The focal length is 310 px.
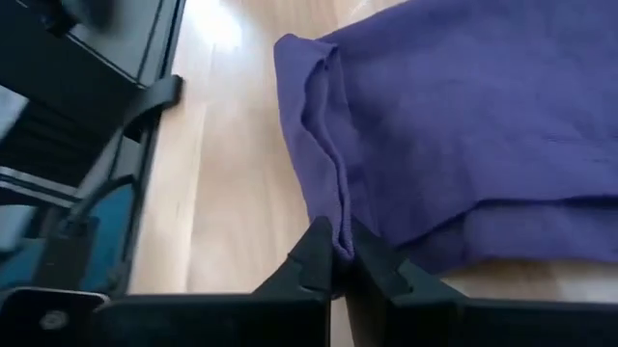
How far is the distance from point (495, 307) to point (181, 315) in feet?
0.117

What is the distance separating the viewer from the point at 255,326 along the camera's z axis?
0.036 m

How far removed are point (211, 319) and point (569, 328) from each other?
4.1 cm

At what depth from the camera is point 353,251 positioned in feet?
0.265

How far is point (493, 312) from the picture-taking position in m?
0.035

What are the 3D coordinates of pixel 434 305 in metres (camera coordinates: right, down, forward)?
(0.018, 0.018, 0.044)

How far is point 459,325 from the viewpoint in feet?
0.124

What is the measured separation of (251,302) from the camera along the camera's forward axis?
0.035 metres

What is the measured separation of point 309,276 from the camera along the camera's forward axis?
0.065 meters

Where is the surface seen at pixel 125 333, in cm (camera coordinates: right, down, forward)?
(-2.1, 1.8, 3.6)

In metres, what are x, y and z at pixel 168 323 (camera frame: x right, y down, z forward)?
(-0.016, 0.017, 0.036)

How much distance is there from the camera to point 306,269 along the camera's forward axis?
6.8cm

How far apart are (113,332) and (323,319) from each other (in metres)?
0.024

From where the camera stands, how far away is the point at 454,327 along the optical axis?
39 mm

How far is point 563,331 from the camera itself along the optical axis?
36 millimetres
